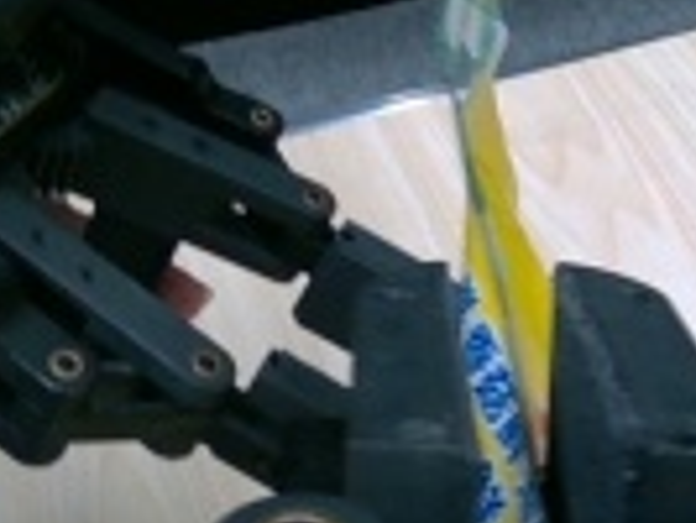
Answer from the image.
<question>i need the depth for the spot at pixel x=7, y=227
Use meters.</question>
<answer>0.176m</answer>
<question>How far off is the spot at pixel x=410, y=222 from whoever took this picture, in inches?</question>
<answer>15.2in</answer>
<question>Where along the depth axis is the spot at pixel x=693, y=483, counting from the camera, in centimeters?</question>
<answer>7.3cm</answer>
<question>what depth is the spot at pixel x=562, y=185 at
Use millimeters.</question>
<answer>394mm</answer>
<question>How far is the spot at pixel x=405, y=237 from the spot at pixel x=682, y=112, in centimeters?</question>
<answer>11.9cm</answer>
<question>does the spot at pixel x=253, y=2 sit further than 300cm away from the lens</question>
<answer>nope</answer>
